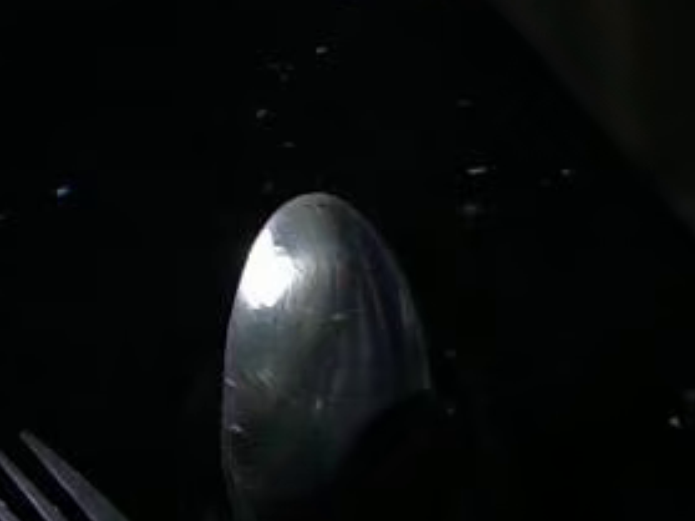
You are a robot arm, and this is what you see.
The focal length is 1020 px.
Is the spot at pixel (322, 173) or the spot at pixel (551, 28) the nearer one?
the spot at pixel (322, 173)
Locate the spoon and estimate the distance from the camera (inches).
(317, 367), 6.2 inches
Say the depth of the spot at pixel (327, 113). Use inches.
around 10.8 inches
